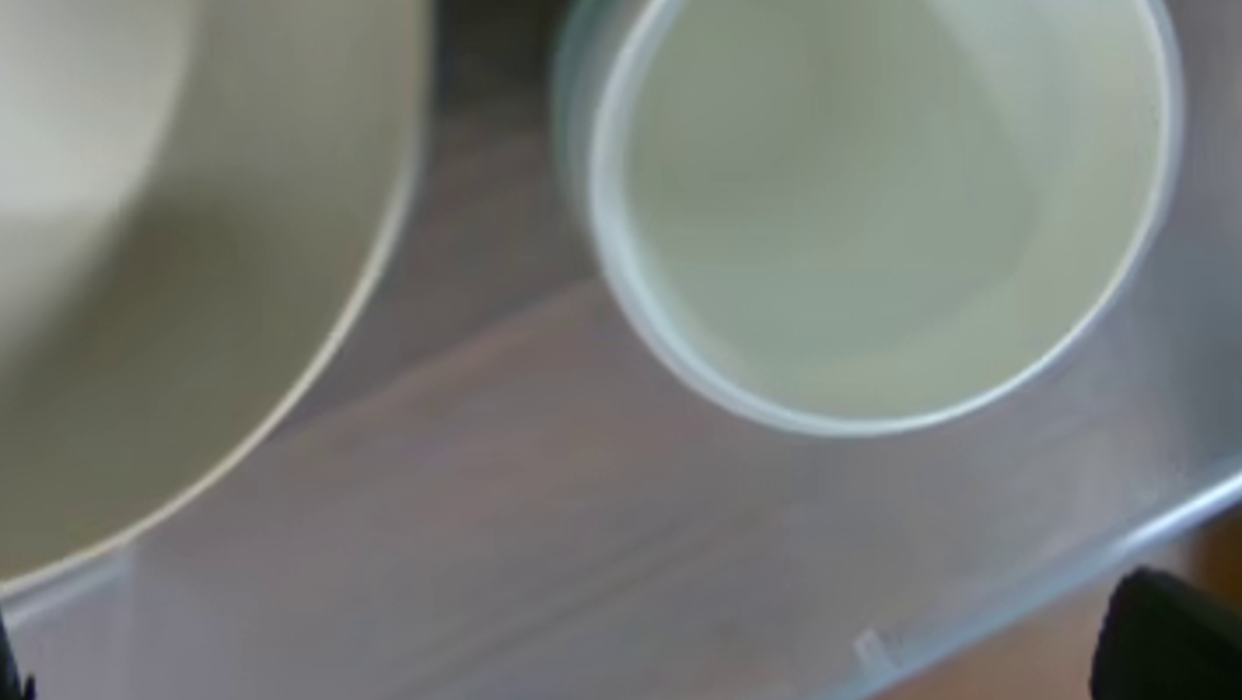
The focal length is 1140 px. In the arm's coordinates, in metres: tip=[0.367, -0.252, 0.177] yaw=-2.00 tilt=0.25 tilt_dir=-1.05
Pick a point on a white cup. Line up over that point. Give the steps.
White cup: pixel (865, 82)
Where the gripper would land: (455, 187)
Error right in the picture ≈ 0.075 m
Error up in the picture ≈ 0.031 m
Picture right, in the arm's axes = (cos(yaw), sin(yaw)) = (cos(-2.00), sin(-2.00)) = (-0.416, -0.909)
Picture up, in the arm's axes = (-sin(yaw), cos(yaw)) = (0.909, -0.416)
Move = error right · picture right + error up · picture up = 0.075 · (-0.416, -0.909) + 0.031 · (0.909, -0.416) = (-0.003, -0.081) m
Goal = tip + move = (0.367, -0.252) + (-0.003, -0.081) = (0.364, -0.333) m
Distance to move = √((-0.003)² + (-0.081)²) = 0.081 m
Lined up already (within 0.02 m)? 0.081 ≥ 0.02, so no
